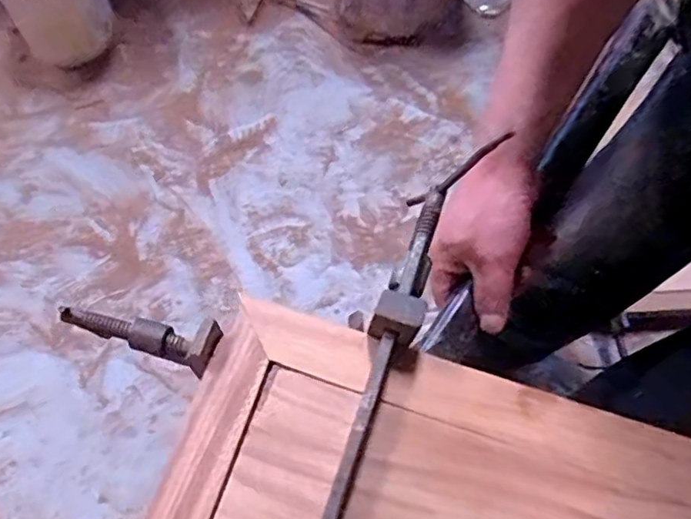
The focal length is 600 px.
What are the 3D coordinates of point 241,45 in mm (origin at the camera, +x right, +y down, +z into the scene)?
(-252, -491, 1429)

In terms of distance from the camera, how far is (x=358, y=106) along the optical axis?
1376 millimetres

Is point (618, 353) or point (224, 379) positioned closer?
point (224, 379)

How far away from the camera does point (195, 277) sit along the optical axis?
1.172m

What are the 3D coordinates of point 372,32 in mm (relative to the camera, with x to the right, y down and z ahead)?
(43, -478, 1374)

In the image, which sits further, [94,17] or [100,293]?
[94,17]

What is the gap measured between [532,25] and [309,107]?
96.3 centimetres

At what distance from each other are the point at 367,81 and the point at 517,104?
39.97 inches

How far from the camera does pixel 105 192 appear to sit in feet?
4.109

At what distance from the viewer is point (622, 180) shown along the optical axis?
2.150 feet

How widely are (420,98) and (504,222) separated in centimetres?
100.1

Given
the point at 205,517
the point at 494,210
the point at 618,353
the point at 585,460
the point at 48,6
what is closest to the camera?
the point at 205,517

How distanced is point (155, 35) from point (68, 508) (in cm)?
107.0

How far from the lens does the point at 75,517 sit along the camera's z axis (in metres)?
0.947

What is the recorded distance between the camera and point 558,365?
1.113m

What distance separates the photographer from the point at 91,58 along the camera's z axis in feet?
4.483

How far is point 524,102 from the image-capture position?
0.434 metres

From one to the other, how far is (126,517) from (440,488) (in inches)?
32.00

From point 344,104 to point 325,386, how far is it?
110.4 cm

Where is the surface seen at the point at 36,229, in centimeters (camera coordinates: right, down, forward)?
(-65.8, -6.6, 119.4)

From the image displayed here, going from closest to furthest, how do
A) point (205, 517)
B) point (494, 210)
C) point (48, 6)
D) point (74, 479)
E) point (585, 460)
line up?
1. point (205, 517)
2. point (585, 460)
3. point (494, 210)
4. point (74, 479)
5. point (48, 6)

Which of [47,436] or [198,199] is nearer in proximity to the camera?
[47,436]

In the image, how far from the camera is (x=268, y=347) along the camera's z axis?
0.356 meters
